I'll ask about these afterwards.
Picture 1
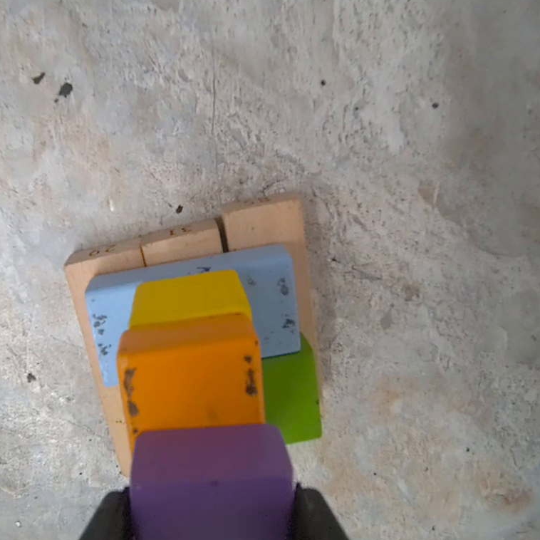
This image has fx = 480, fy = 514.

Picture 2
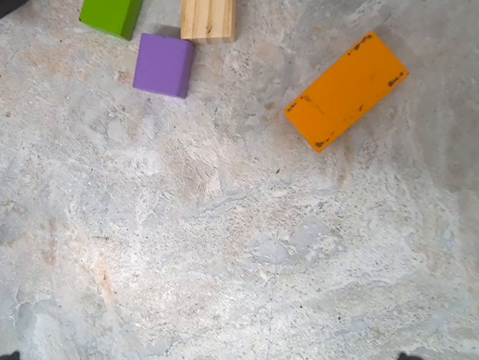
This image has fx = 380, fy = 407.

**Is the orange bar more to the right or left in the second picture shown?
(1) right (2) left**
(1) right

